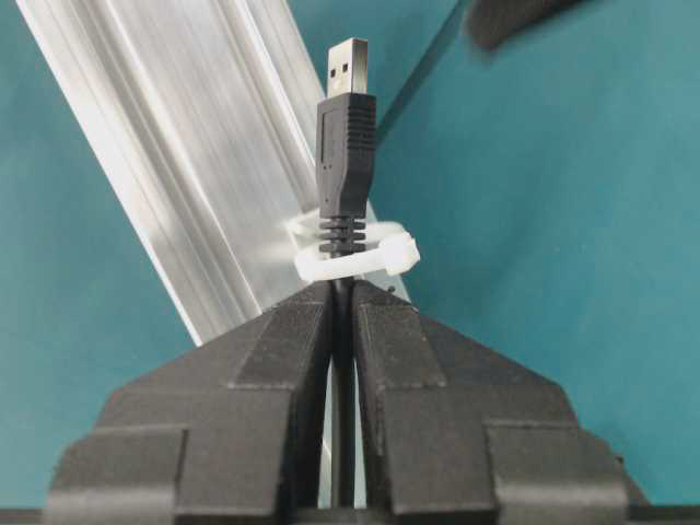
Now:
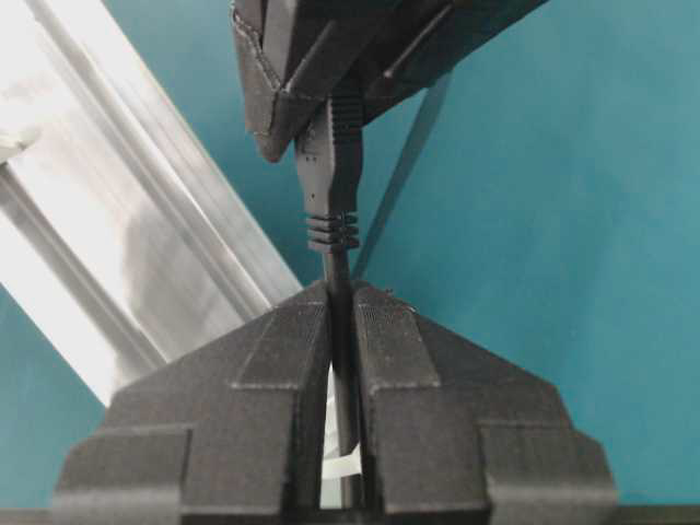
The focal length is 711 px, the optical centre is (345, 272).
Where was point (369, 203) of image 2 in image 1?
[403, 66]
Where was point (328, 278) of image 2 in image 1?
moved
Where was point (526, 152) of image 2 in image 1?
[569, 52]
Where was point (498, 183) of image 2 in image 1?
[535, 76]
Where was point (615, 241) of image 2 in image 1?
[639, 164]
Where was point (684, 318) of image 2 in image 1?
[691, 260]
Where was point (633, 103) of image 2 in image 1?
[684, 28]
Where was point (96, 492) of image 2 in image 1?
on the gripper
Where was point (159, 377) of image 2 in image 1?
on the gripper
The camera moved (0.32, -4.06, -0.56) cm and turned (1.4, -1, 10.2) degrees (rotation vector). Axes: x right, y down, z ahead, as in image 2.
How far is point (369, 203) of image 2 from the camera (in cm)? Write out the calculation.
Match in image 1: (403, 66)
Lens distortion: small
Corrected for the turn = (403, 66) rotated by (-1.4, 1, -10.2) degrees = (379, 76)
Parallax in y = 76 - 203 = -127 px
Pixels from centre = 76 - 272 = -196 px
Depth = (focal length * move down - pixels from centre * move ahead) / parallax = (711 * (-4.06) - (-196) * (-0.56)) / (-127) = (-2886.66 - 109.76) / (-127) = -2996.42 / (-127) = 23.6 cm
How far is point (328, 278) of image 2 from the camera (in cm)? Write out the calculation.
Match in image 1: it moved, so can't triangulate
Estimated depth: about 13.6 cm
